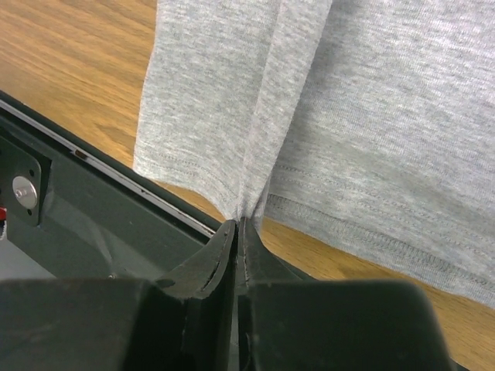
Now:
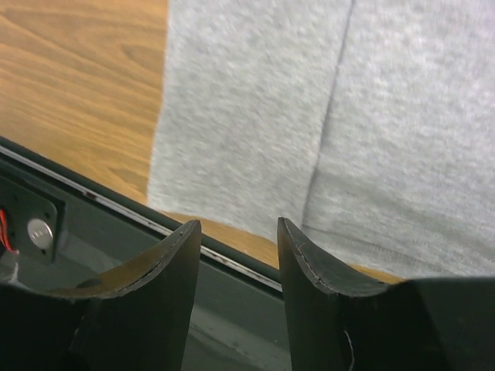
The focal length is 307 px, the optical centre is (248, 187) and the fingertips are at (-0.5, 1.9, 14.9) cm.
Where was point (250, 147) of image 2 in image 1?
[251, 111]
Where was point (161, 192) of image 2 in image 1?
[147, 155]
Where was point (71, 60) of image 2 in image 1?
out of view
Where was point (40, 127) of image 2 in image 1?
[22, 71]
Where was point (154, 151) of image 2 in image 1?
[142, 106]
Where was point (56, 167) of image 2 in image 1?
[40, 119]
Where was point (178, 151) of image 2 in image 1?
[168, 107]
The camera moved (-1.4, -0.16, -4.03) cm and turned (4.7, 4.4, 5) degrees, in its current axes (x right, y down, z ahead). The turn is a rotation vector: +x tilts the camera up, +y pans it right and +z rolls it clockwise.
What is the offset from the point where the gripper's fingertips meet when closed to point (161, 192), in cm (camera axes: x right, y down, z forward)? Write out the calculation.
In image 1: (147, 155)
Lens distortion: small
Without the rotation = (147, 155) rotated by (-4.7, -4.4, -5) degrees = (119, 190)
Shift in x = 119 − 161 = -42 px
Pixels from centre = 119 − 248 = -129 px
Depth = (focal length × move right − pixels from centre × move ahead) / shift = (307 × (-1.4) − (-129) × (-4.03)) / (-42) = (-429.8 − 519.87) / (-42) = -949.67 / (-42) = 22.6 cm
Right of the camera = (x − centre x) × depth / focal length = (161 − 248) × 22.6 / 307 = -6.4 cm
Down from the camera = (y − centre y) × depth / focal length = (192 − 187) × 22.6 / 307 = 0.4 cm
Offset = (right, down, depth) − fingertips = (-6.4, 0.4, 22.6) − (-0.5, 1.9, 14.9) = (-5.9, -1.5, 7.7) cm
Between the fingers? no
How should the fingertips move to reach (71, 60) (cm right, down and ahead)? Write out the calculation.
In image 1: out of view, so can't triangulate
Depth by eye ≈ 23.7 cm
Right of the camera ≈ -13.9 cm
Down from the camera ≈ -10.0 cm
Offset = (right, down, depth) − fingertips = (-13.9, -10.0, 23.7) − (-0.5, 1.9, 14.9) = (-13.4, -11.9, 8.8) cm
Between the fingers? no
